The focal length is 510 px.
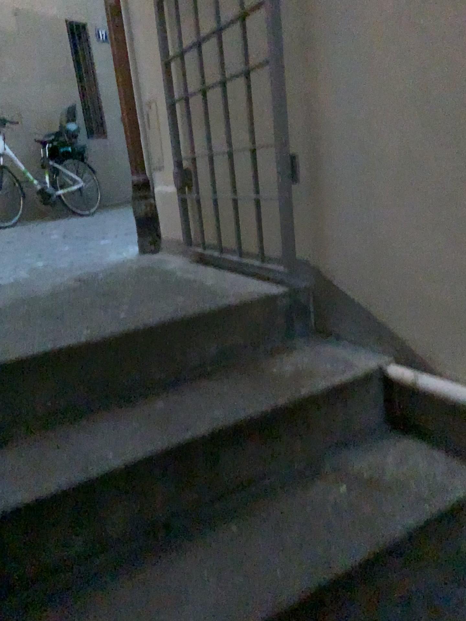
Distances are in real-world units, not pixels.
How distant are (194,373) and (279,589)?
611 millimetres

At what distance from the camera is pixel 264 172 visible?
1714 mm

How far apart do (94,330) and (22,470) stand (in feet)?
1.36

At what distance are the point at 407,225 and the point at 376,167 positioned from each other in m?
0.17

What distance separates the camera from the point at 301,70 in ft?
4.66

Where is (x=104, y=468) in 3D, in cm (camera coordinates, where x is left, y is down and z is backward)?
(26, 33, -104)

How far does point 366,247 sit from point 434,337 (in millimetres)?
299

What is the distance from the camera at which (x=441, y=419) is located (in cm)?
128

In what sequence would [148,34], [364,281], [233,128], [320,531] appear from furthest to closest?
[148,34]
[233,128]
[364,281]
[320,531]

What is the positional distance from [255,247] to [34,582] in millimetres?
1261

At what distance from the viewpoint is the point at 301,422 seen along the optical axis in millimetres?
1262

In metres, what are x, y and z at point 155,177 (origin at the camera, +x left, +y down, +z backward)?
(0.36, -0.59, -2.41)

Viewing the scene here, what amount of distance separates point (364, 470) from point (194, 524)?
41cm

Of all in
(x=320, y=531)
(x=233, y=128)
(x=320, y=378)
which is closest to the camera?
(x=320, y=531)

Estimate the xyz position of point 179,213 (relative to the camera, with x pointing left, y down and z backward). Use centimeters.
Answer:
(24, -41, -235)

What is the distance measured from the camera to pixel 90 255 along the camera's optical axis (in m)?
2.51

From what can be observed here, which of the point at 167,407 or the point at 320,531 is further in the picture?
the point at 167,407

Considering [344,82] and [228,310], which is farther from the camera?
[228,310]

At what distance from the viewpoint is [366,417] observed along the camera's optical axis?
4.51ft

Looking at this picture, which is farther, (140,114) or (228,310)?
(140,114)

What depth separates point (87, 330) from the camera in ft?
4.34

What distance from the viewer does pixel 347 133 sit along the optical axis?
133 centimetres

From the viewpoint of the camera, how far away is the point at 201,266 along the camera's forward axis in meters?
2.00
